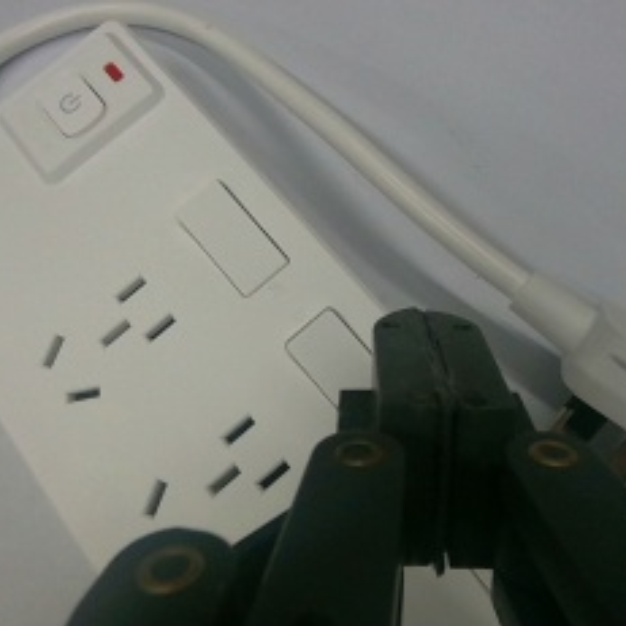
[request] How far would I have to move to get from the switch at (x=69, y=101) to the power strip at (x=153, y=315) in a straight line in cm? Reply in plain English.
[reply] The direct distance between the switch at (x=69, y=101) and the power strip at (x=153, y=315) works out to 6.3cm.
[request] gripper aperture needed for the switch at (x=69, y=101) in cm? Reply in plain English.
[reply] The real-world width of the switch at (x=69, y=101) is close to 1.2cm.
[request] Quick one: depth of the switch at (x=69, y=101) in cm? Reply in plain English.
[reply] The switch at (x=69, y=101) sits 15.0cm from the camera.
